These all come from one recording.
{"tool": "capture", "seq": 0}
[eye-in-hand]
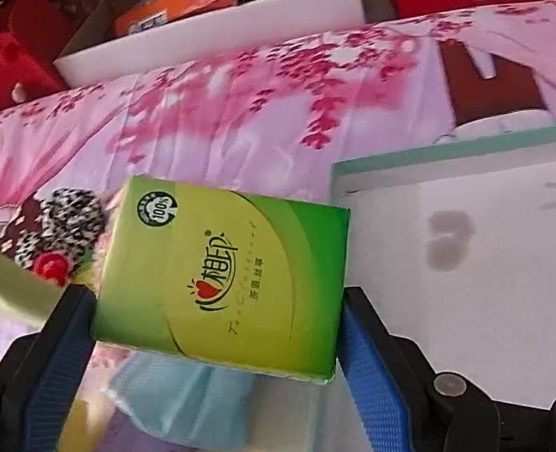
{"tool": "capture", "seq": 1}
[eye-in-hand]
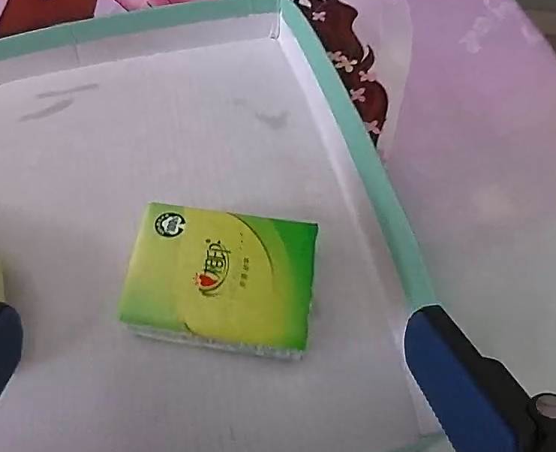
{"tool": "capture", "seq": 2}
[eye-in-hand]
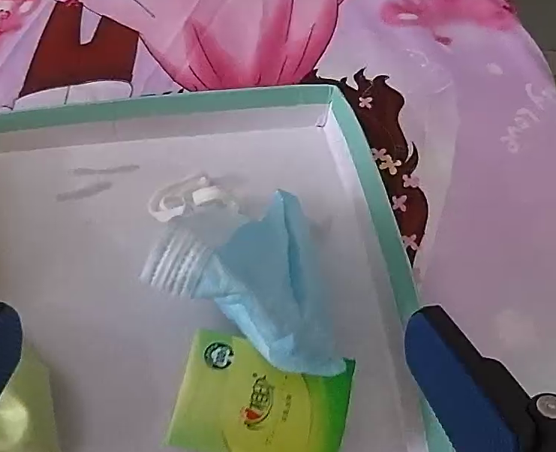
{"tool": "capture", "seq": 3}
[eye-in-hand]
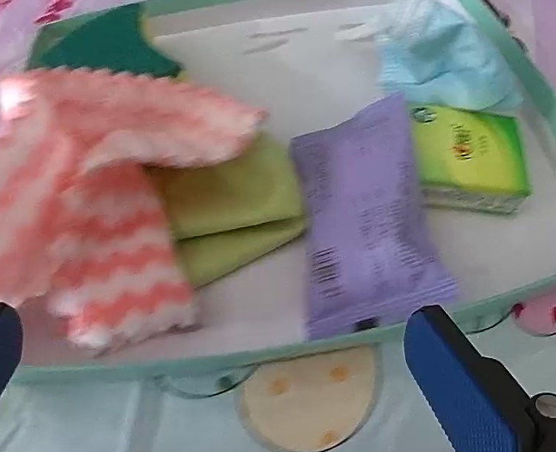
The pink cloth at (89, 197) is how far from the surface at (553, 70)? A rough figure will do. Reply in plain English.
roughly 29 cm
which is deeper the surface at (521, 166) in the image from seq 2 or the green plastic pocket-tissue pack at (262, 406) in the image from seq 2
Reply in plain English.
I'd go with the surface at (521, 166) in the image from seq 2.
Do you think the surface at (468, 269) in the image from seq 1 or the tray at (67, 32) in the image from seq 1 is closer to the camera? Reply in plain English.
Pretty sure it's the surface at (468, 269) in the image from seq 1.
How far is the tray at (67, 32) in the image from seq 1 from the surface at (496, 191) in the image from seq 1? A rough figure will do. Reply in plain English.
Around 24 cm.
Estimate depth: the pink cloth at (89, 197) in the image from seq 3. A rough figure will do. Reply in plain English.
15 cm from the camera.
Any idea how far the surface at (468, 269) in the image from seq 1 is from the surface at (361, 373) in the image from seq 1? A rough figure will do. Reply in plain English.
About 7 cm apart.
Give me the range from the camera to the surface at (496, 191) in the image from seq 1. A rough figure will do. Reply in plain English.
I'd estimate 21 cm.
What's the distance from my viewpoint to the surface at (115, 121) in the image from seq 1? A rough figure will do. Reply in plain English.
Maybe 22 cm.
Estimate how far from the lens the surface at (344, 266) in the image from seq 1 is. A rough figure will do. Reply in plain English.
Around 18 cm.
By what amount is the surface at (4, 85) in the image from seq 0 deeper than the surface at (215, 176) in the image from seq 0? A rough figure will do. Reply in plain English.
The gap is 19 cm.
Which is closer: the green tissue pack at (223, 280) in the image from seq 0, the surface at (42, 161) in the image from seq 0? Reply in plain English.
Closer: the green tissue pack at (223, 280) in the image from seq 0
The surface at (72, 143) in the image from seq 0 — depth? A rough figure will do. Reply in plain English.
46 cm, roughly.
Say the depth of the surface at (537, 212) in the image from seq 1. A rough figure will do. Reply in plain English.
It's roughly 20 cm from the lens.
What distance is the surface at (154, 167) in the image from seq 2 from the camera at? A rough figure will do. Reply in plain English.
Roughly 24 cm from the viewpoint.
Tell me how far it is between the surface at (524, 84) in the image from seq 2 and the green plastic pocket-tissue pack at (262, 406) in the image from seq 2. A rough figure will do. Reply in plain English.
It comes to 30 cm.
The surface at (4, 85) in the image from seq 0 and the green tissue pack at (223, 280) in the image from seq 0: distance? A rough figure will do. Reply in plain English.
Estimated: 62 cm.
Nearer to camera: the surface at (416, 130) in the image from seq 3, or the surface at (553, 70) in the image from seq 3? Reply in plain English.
That's the surface at (416, 130) in the image from seq 3.
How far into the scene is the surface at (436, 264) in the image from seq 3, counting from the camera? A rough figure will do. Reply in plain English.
The surface at (436, 264) in the image from seq 3 sits about 16 cm away.
